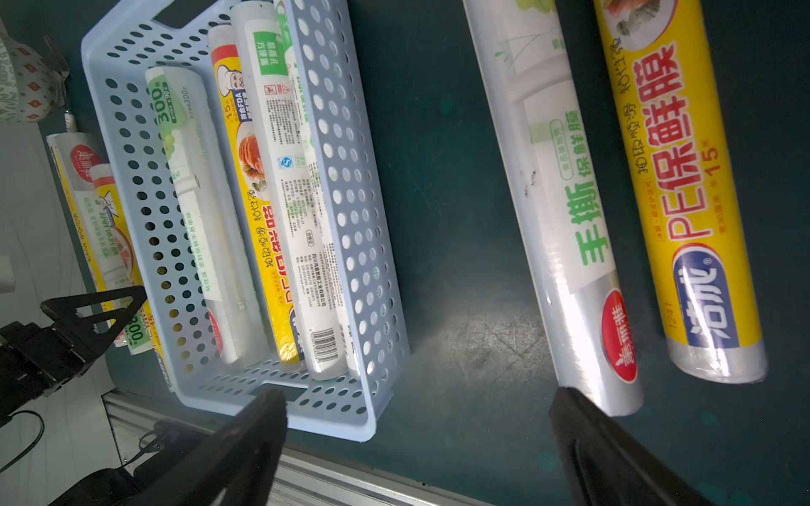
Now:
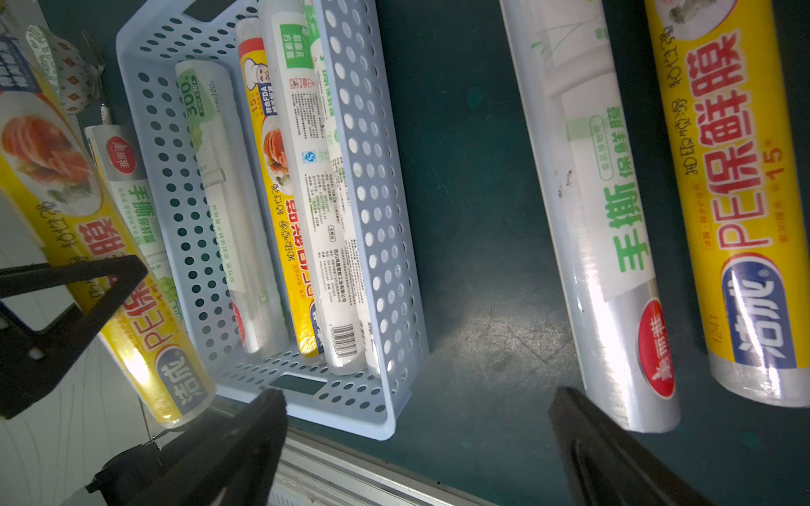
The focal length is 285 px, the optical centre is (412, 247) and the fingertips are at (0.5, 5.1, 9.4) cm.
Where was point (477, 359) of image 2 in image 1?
[457, 357]
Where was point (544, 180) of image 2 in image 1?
[512, 181]
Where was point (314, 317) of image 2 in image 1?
[294, 323]
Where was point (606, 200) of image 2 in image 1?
[568, 198]
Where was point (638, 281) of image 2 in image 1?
[599, 273]
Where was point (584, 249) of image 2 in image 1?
[550, 245]
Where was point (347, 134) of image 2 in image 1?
[322, 139]
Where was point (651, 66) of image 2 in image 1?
[605, 74]
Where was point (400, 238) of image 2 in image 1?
[378, 240]
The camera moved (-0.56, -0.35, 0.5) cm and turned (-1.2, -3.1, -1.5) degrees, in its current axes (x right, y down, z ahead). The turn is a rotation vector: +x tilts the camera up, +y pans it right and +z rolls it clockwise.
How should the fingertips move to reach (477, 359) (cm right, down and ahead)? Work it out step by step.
In image 1: (457, 357)
Lens distortion: small
Without the rotation = (457, 357) rotated by (1.2, 3.1, 1.5) degrees = (470, 353)
Parallax in x = 470 - 477 = -7 px, too small to triangulate
Estimated depth ≈ 25.2 cm
Right of the camera ≈ 5.8 cm
Down from the camera ≈ 9.2 cm
Offset = (right, down, depth) - fingertips = (5.8, 9.2, 25.2) - (0.5, 5.1, 9.4) = (5.3, 4.1, 15.8) cm
Between the fingers? no
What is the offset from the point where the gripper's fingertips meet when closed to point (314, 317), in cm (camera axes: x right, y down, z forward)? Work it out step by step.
In image 1: (294, 323)
Lens distortion: small
Without the rotation = (294, 323) rotated by (1.2, 3.1, 1.5) degrees = (310, 312)
Parallax in y = 312 - 317 = -5 px, too small to triangulate
Estimated depth ≈ 28.6 cm
Right of the camera ≈ -9.8 cm
Down from the camera ≈ 6.6 cm
Offset = (right, down, depth) - fingertips = (-9.8, 6.6, 28.6) - (0.5, 5.1, 9.4) = (-10.3, 1.5, 19.2) cm
Between the fingers? no
